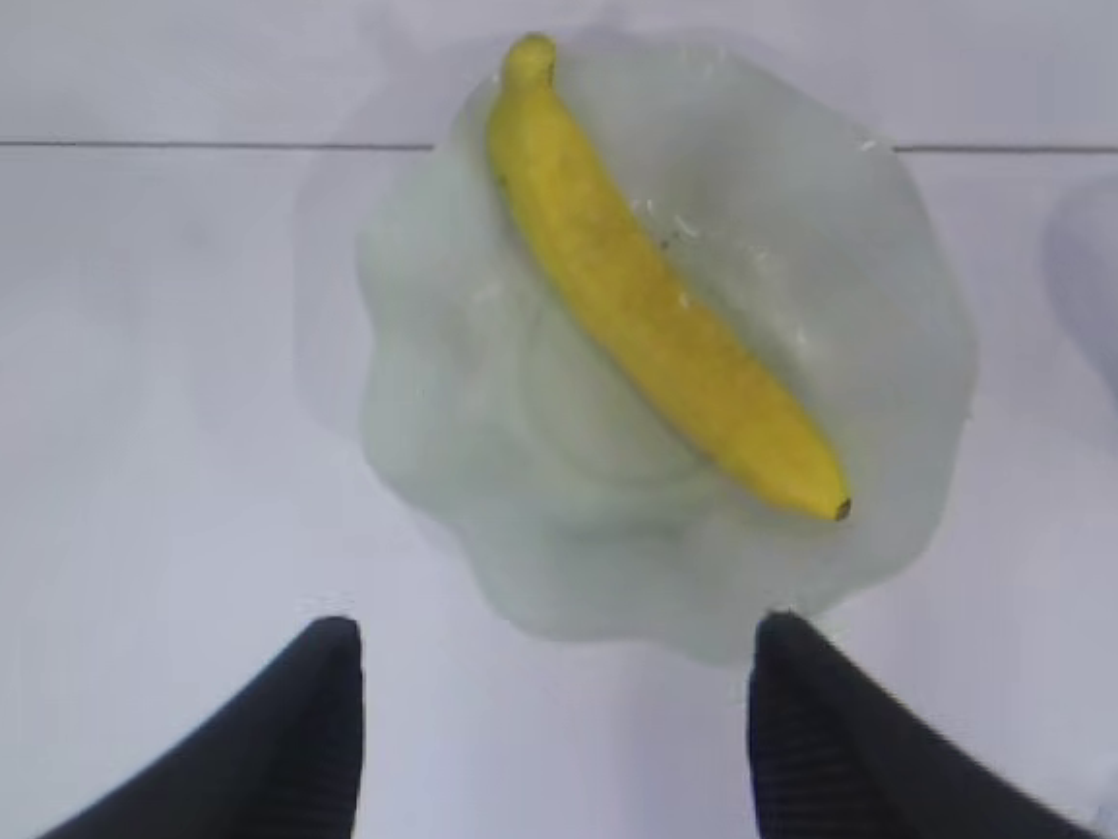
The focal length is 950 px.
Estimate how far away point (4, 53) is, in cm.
35.1
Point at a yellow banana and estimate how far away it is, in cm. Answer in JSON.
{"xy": [657, 309], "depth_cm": 33.9}
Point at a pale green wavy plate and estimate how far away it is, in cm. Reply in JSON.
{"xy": [444, 446], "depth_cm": 34.9}
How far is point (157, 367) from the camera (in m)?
0.343
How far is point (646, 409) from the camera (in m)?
0.355
